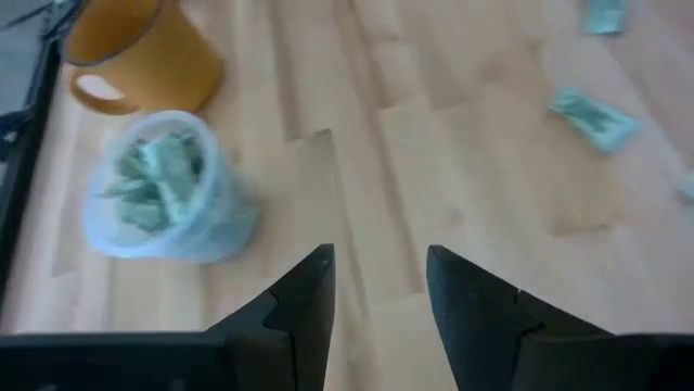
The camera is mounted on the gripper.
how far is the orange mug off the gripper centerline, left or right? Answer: Left 18.7 cm
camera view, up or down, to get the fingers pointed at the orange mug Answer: Up
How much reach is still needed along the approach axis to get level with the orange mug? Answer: ~21.2 cm
